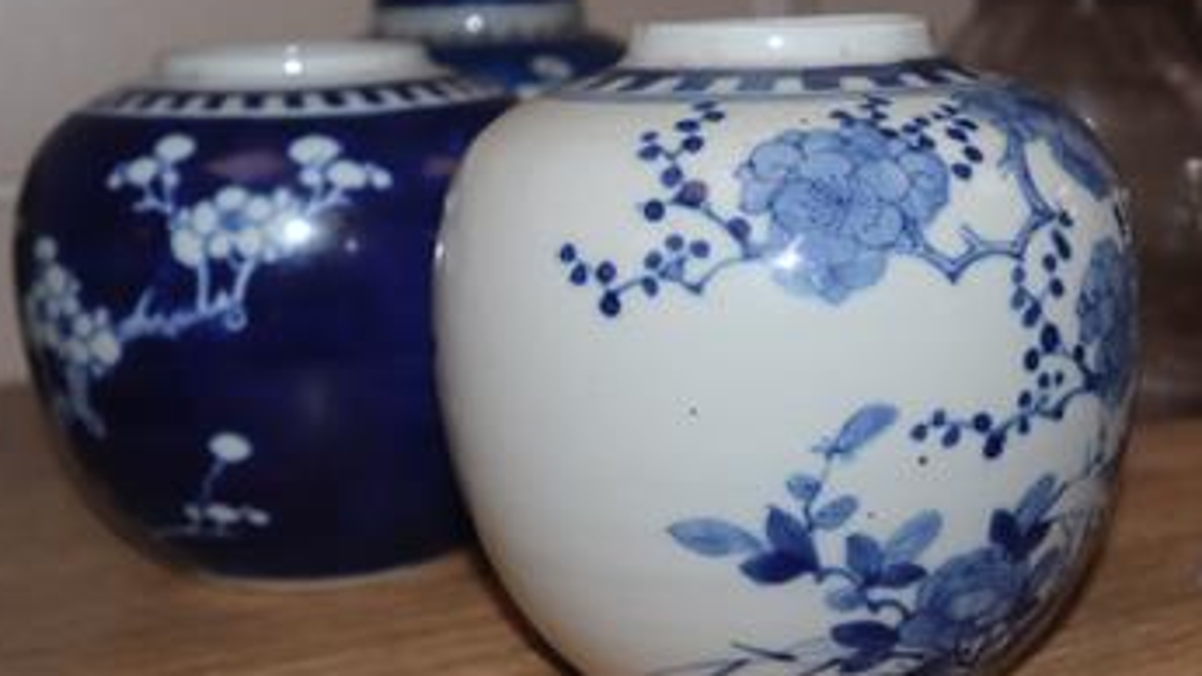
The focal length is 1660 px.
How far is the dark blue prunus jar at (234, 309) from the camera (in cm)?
52.1
